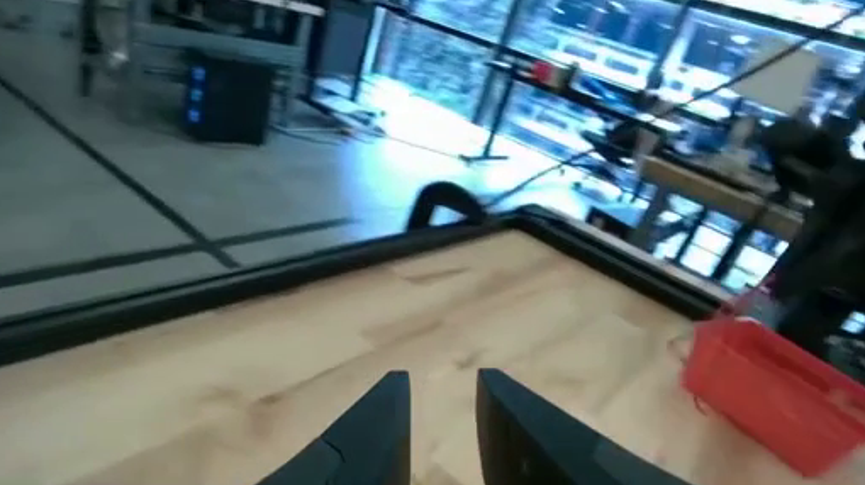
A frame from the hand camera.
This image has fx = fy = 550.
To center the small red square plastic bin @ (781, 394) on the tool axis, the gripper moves 12 in right and 7 in down.
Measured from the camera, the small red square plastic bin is 17 in away.
